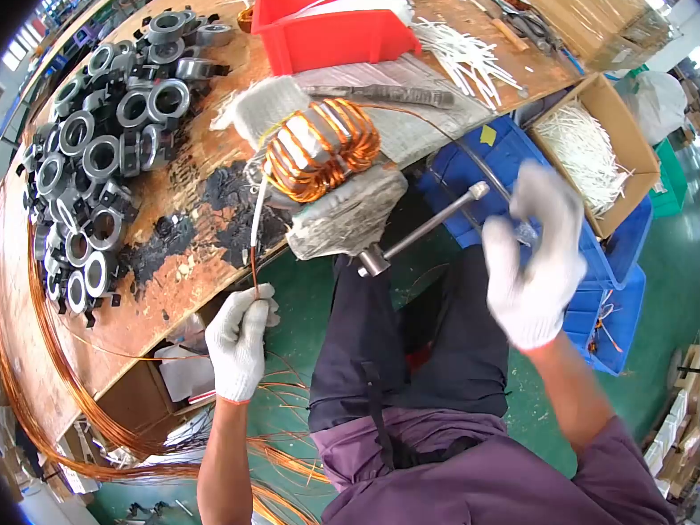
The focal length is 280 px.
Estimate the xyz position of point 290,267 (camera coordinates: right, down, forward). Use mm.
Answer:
(-267, 21, 1226)

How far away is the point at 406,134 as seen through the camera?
347 mm

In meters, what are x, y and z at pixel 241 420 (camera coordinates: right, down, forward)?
(-0.144, 0.201, 0.292)

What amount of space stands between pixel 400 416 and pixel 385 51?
23.97 inches

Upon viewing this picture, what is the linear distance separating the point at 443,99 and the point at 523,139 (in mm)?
256

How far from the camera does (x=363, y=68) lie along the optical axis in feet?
1.193

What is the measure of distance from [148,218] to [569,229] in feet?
1.640

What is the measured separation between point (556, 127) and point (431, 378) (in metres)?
0.694

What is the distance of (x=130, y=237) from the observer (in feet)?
1.077

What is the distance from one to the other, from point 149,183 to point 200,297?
21.2 cm

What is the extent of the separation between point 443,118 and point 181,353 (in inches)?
38.71

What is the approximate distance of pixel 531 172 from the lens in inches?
6.18

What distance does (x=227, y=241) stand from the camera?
330mm

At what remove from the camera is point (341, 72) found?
0.362 meters

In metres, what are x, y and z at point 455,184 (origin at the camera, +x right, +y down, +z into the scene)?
(0.342, -0.261, 0.833)

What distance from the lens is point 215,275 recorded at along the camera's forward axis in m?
0.328

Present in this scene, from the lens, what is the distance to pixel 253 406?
3.362 feet

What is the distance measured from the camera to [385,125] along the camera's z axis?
1.148ft
